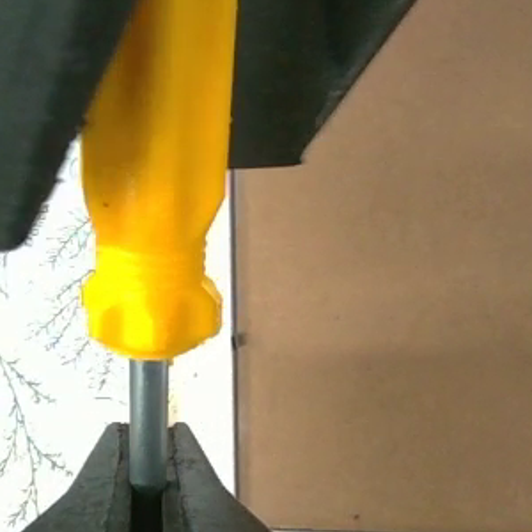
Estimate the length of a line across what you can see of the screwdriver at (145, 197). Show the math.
Actual size ≈ 1.5 cm
Opposite edges: (84, 194), (222, 201)
Size in pixels = √((222 - 84)² + (201 - 194)²) = 138 px
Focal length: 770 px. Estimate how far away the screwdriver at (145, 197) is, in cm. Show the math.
Distance from the camera = focal length × actual size / size in pixels = 770 × 1.5 / 138 = 8.4 cm
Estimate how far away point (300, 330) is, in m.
0.238
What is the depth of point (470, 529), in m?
0.221
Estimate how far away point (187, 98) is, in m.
0.077
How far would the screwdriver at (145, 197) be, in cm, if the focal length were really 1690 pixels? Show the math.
Distance from the camera = focal length × actual size / size in pixels = 1690 × 1.5 / 138 = 18.4 cm
